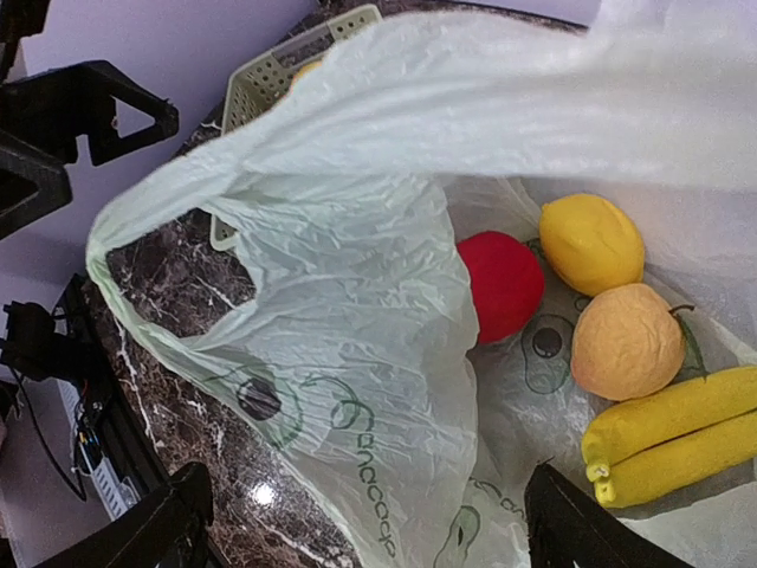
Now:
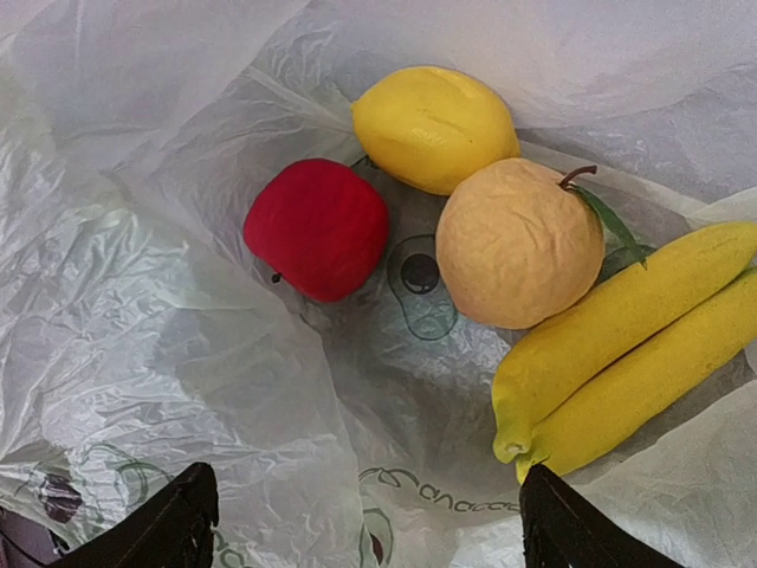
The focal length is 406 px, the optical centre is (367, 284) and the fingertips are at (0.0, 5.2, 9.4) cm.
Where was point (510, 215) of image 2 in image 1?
[639, 323]
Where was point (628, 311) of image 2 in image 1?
[683, 409]
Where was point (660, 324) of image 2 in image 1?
[701, 424]
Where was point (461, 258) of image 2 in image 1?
[599, 341]
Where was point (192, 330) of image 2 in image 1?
[442, 331]
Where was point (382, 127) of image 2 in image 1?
[566, 233]
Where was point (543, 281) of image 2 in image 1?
[646, 370]
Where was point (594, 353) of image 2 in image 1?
[654, 431]
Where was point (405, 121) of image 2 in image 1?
[583, 235]
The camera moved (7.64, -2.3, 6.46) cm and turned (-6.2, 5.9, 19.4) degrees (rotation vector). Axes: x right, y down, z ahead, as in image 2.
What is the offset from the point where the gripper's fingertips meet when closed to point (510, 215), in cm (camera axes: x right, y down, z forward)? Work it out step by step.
In image 1: (639, 323)
Lens distortion: too large to triangulate
Depth ≈ 14.7 cm
Right of the camera ≈ 5.5 cm
Down from the camera ≈ -2.6 cm
From the fingertips = (right, down, depth) − fingertips = (5.5, -2.6, 14.7) − (0.0, 5.2, 9.4) = (5.5, -7.8, 5.3) cm
Between the fingers? no
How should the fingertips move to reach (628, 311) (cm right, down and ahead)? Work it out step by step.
In image 1: (683, 409)
Lens distortion: noticeable, but triangulation still works here
Without the rotation = (683, 409) rotated by (6.2, -5.9, -19.4) degrees = (632, 261)
Parallax in y = 261 − 311 = -50 px
Pixels from centre = 261 − 284 = -23 px
Depth = (focal length × move down − pixels from centre × move ahead) / parallax = (406 × (-2.3) − (-23) × 6.46) / (-50) = (-933.8 − (-148.58)) / (-50) = -785.22 / (-50) = 15.7 cm
Right of the camera ≈ 11.8 cm
Down from the camera ≈ 1.2 cm
From the fingertips = (right, down, depth) − fingertips = (11.8, 1.2, 15.7) − (0.0, 5.2, 9.4) = (11.8, -4.0, 6.3) cm
Between the fingers? no
